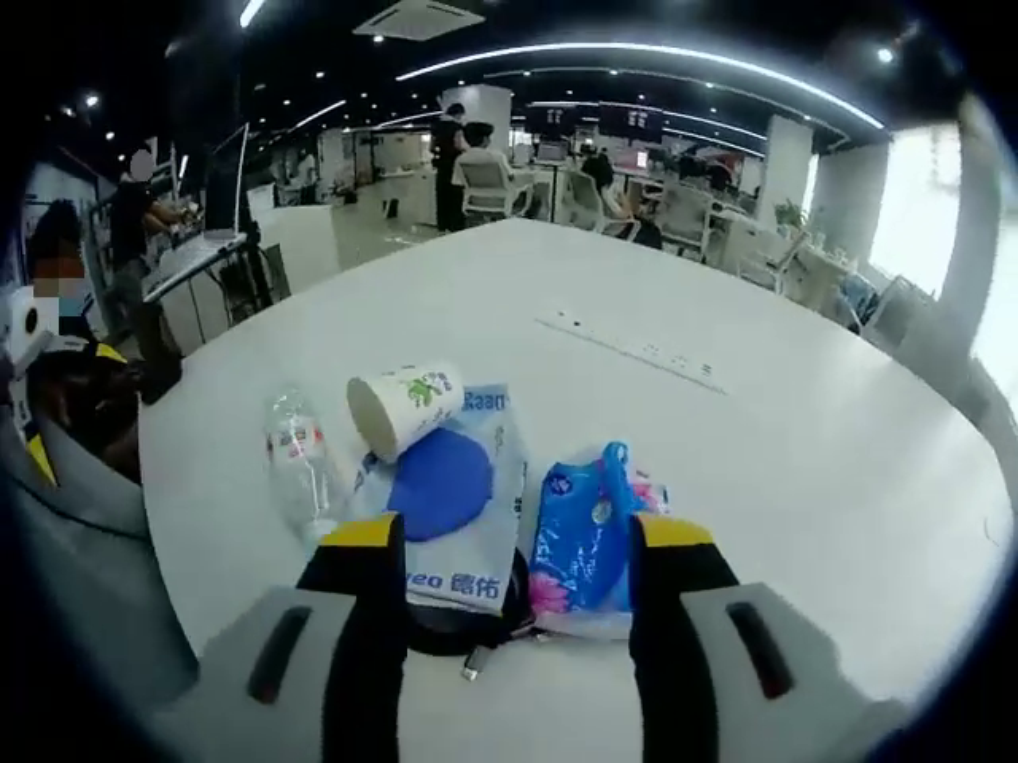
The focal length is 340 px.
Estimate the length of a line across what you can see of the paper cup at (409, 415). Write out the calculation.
True span ~ 5.7 cm
Edge pixels: (401, 369), (415, 443)
Apparent span = sqrt((415 - 401)**2 + (443 - 369)**2) = 75 px
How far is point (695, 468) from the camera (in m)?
0.276
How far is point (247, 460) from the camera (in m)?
0.252
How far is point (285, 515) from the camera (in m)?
0.216
